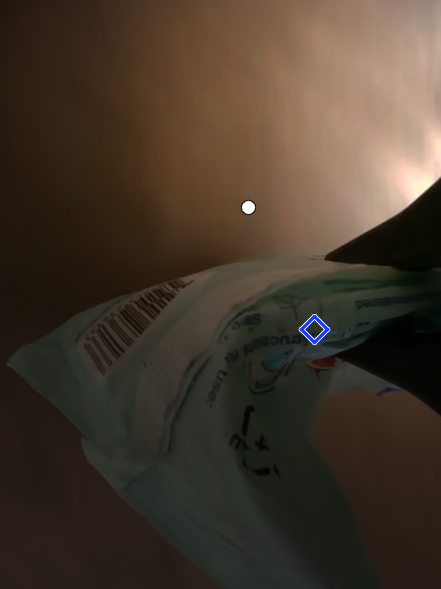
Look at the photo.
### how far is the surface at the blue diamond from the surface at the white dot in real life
12cm

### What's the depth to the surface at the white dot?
18cm

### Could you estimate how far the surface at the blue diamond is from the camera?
7cm

